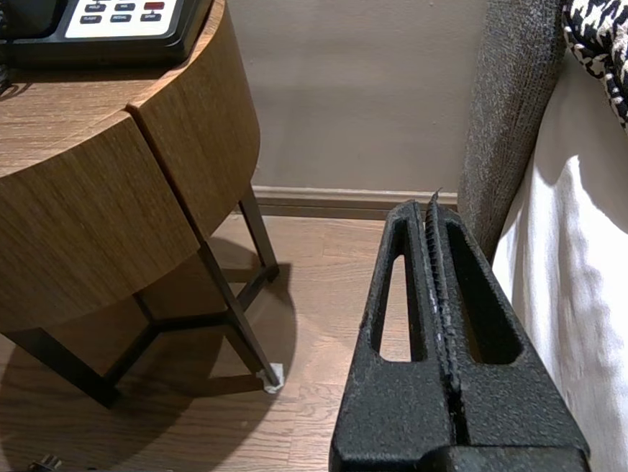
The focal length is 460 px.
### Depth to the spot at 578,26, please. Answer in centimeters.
25.0 centimeters.

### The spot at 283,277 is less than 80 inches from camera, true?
Yes.

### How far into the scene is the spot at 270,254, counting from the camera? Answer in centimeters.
102.8 centimeters.

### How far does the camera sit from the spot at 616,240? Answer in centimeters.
26.3 centimeters.

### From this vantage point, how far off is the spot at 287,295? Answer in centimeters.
105.9 centimeters.

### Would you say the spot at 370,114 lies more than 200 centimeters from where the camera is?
No.

